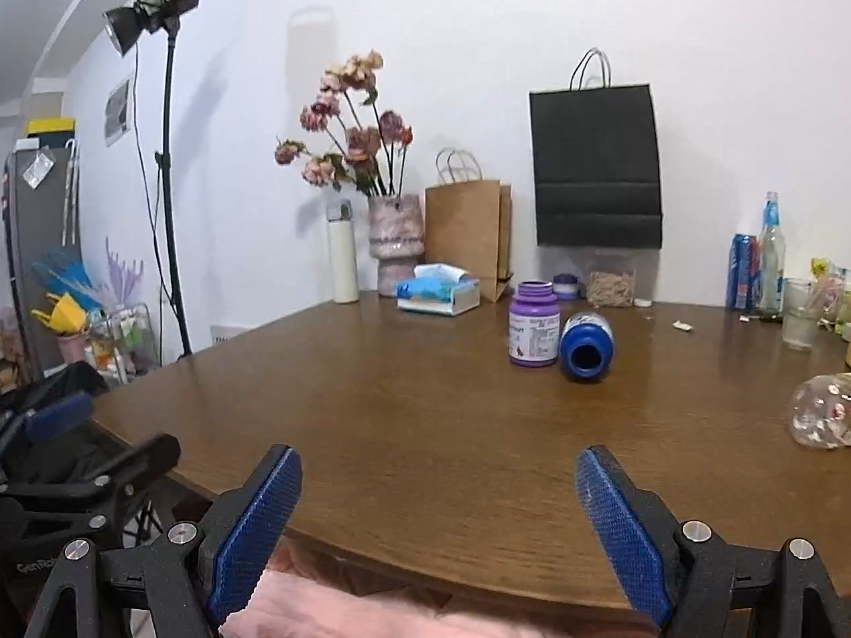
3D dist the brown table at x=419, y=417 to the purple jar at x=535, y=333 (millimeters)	178
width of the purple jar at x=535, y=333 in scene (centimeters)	6.4
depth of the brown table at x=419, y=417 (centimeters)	39.1
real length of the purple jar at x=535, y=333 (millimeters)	104
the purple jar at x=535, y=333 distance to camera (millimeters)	479
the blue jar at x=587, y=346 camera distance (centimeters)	44.6
